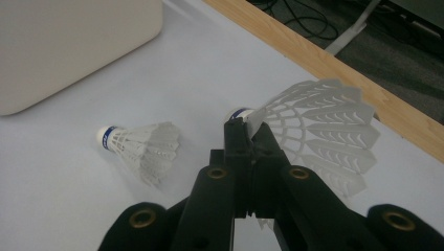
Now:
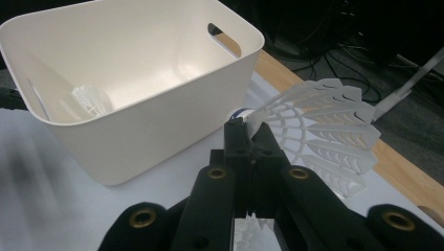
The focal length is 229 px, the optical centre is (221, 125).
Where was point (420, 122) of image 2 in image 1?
[374, 54]
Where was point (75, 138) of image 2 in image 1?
out of view
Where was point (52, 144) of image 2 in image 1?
out of view
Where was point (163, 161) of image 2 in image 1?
[74, 86]
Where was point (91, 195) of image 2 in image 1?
out of view
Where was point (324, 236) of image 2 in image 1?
on the gripper
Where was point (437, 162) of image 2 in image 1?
[388, 89]
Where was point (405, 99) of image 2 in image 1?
[361, 33]
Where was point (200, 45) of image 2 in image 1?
out of view
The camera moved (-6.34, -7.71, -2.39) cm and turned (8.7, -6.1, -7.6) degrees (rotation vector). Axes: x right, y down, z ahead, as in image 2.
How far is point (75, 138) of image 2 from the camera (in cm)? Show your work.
Same point in image 1: out of view, so can't triangulate
Depth ~ 18.8 cm
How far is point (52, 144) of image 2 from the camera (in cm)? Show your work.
Same point in image 1: out of view, so can't triangulate
Depth ~ 31.9 cm
